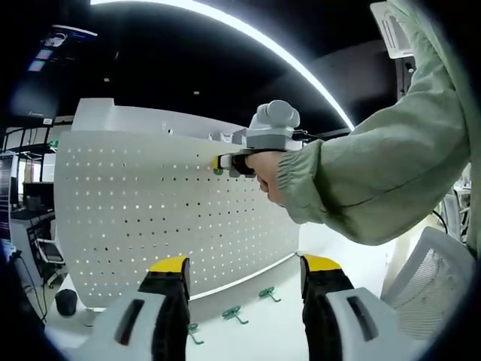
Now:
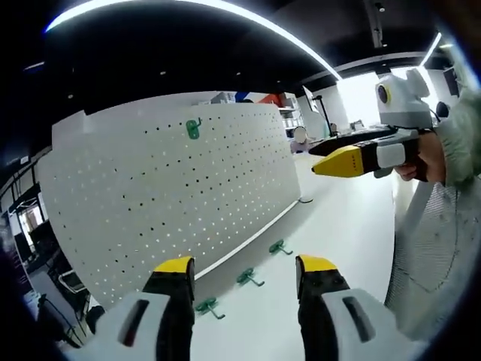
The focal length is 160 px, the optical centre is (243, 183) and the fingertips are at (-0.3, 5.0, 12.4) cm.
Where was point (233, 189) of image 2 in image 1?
[233, 224]
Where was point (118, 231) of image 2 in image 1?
[115, 234]
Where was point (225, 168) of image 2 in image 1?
[229, 200]
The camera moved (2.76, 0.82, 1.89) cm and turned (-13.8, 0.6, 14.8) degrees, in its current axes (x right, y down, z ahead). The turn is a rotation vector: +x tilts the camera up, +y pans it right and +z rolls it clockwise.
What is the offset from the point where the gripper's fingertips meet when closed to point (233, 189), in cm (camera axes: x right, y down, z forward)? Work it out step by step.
Match in image 1: (233, 224)
Lens distortion: small
Corrected for the turn = (233, 224) rotated by (13.8, -0.6, -14.8) degrees = (237, 186)
Parallax in x = 237 − 233 = 4 px, too small to triangulate
Depth by eye ≈ 38.5 cm
Right of the camera = (x − centre x) × depth / focal length = (233 − 243) × 38.5 / 160 = -2.4 cm
Down from the camera = (y − centre y) × depth / focal length = (189 − 183) × 38.5 / 160 = 1.4 cm
From the fingertips = (right, down, depth) − fingertips = (-2.4, 1.4, 38.5) − (-0.3, 5.0, 12.4) = (-2.1, -3.6, 26.1) cm
If I closed now, would that point be between the fingertips? no
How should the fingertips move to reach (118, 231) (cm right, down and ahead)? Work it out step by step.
Match in image 1: (115, 234)
Lens distortion: too large to triangulate
Depth by eye ≈ 21.4 cm
Right of the camera ≈ -22.8 cm
Down from the camera ≈ 8.6 cm
From the fingertips = (right, down, depth) − fingertips = (-22.8, 8.6, 21.4) − (-0.3, 5.0, 12.4) = (-22.5, 3.6, 9.0) cm
If I closed now, would that point be between the fingertips? no
